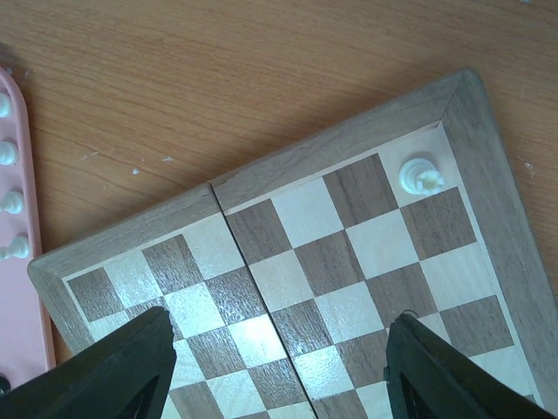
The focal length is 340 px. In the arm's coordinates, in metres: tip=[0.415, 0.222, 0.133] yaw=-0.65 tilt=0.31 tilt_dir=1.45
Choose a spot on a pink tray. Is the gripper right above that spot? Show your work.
Pink tray: at (26, 333)
Spot straight below the gripper: (311, 241)
Offset right in the picture ≈ -0.218 m
Offset up in the picture ≈ -0.093 m
Picture right, in the arm's axes = (cos(yaw), sin(yaw)) = (cos(-0.65), sin(-0.65)) = (0.796, -0.605)
Picture up, in the arm's axes = (-sin(yaw), cos(yaw)) = (0.605, 0.796)
Move = offset right * picture right + offset up * picture up = -0.218 * (0.796, -0.605) + (-0.093) * (0.605, 0.796) = (-0.230, 0.058) m
Target = tip + move = (0.415, 0.222) + (-0.230, 0.058) = (0.185, 0.280) m
Distance to move = sqrt((-0.230)^2 + 0.058^2) = 0.237 m
Lined up (within 0.02 m)? 0.237 >= 0.02, so no
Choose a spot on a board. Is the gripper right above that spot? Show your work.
Board: at (283, 265)
Spot straight below the gripper: (311, 241)
Offset right in the picture ≈ -0.015 m
Offset up in the picture ≈ -0.015 m
Picture right, in the arm's axes = (cos(yaw), sin(yaw)) = (cos(-0.65), sin(-0.65)) = (0.796, -0.605)
Picture up, in the arm's axes = (-sin(yaw), cos(yaw)) = (0.605, 0.796)
Move = offset right * picture right + offset up * picture up = -0.015 * (0.796, -0.605) + (-0.015) * (0.605, 0.796) = (-0.021, -0.003) m
Target = tip + move = (0.415, 0.222) + (-0.021, -0.003) = (0.394, 0.219) m
Distance to move = sqrt((-0.021)^2 + (-0.003)^2) = 0.021 m
Lined up (within 0.02 m)? 0.021 >= 0.02, so no
